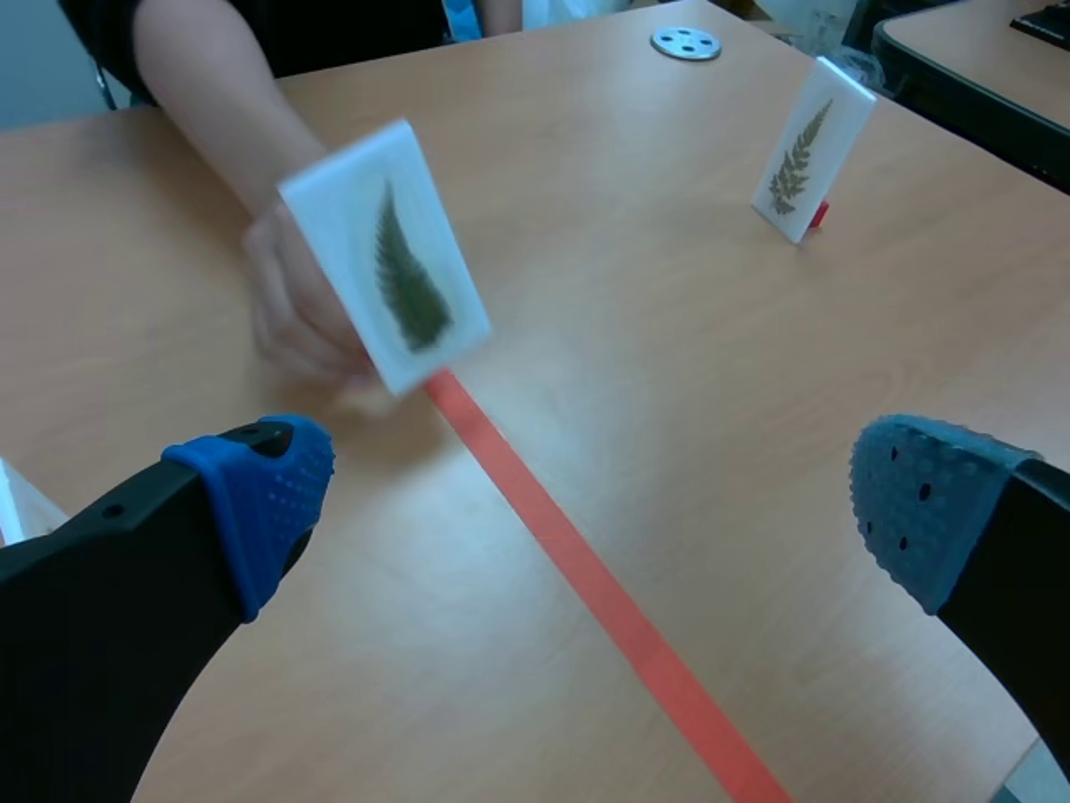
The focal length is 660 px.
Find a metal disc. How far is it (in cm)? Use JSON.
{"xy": [686, 40], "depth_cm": 64.2}
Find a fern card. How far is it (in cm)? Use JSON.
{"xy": [388, 258], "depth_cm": 27.9}
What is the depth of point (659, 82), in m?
0.580
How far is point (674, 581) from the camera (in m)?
0.308
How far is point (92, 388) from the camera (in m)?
0.341
